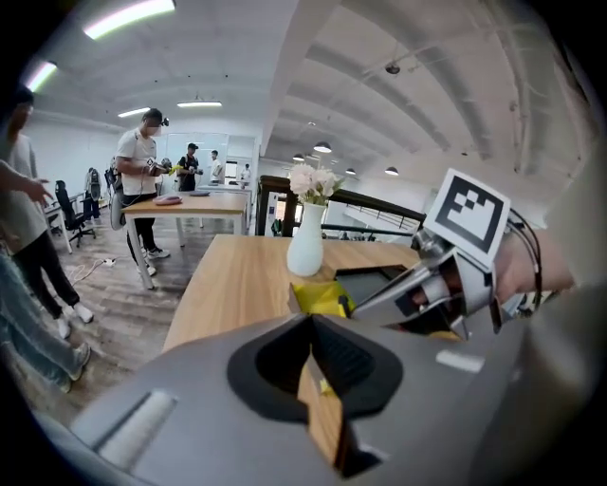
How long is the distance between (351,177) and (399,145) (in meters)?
2.943

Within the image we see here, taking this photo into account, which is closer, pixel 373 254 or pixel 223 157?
pixel 373 254

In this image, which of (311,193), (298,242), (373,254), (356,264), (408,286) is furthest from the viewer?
(373,254)

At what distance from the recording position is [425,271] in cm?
10.3

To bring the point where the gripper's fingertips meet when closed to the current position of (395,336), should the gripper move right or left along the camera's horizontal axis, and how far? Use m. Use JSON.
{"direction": "right", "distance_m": 0.038}

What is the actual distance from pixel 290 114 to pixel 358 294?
224.41 inches

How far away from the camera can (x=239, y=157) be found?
437.1 centimetres

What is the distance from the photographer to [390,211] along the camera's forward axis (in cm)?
102.9

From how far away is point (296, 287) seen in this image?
0.293 m

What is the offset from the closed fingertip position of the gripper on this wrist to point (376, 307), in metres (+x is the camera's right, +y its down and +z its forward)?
(0.064, 0.014, 0.023)

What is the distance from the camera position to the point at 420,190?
15.774ft

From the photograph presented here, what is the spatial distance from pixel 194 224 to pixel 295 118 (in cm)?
461.3

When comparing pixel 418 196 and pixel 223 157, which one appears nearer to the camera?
pixel 223 157

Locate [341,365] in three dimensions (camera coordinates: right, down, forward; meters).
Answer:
(0.020, 0.072, 0.066)

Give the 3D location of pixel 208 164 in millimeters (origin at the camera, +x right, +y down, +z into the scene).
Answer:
(-3171, -2511, 3751)

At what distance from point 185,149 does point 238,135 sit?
177.0 centimetres

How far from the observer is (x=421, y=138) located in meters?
3.573

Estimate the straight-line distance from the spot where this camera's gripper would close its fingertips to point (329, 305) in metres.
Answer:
0.221

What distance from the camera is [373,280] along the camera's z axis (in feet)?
1.090

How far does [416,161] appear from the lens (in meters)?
4.551

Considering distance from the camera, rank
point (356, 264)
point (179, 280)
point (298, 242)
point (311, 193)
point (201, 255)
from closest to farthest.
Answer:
point (311, 193) → point (298, 242) → point (356, 264) → point (179, 280) → point (201, 255)

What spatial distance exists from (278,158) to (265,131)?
349.7 cm

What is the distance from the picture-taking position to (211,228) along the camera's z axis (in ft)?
8.103

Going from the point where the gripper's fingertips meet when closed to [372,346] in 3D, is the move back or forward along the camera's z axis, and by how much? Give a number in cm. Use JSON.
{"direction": "back", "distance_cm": 5.4}

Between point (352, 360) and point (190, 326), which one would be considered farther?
point (190, 326)

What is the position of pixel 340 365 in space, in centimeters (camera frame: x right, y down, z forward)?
(2.0, 7.3, 6.8)

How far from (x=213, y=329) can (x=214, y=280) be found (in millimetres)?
142
